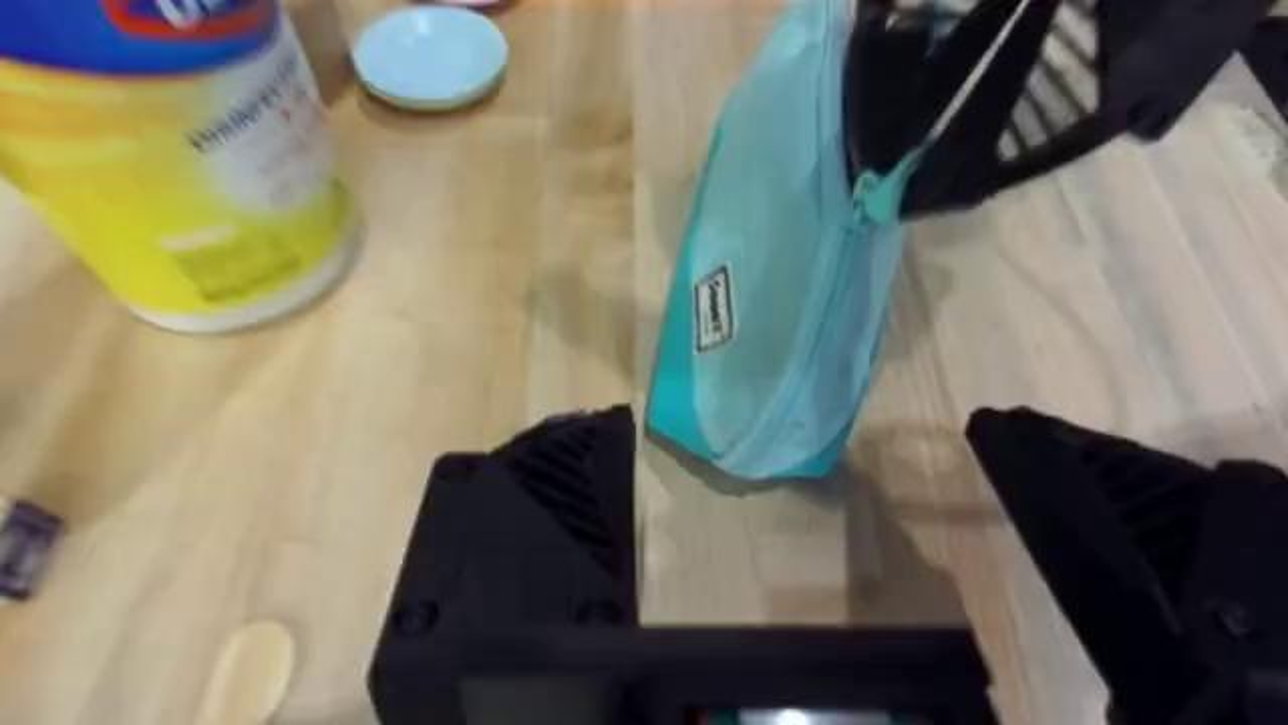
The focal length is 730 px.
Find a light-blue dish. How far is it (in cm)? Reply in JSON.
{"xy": [429, 57], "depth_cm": 39.4}
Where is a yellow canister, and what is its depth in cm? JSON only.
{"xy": [164, 164], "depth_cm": 23.3}
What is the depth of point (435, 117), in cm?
38.5
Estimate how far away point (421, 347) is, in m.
0.312
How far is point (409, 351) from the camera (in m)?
0.311
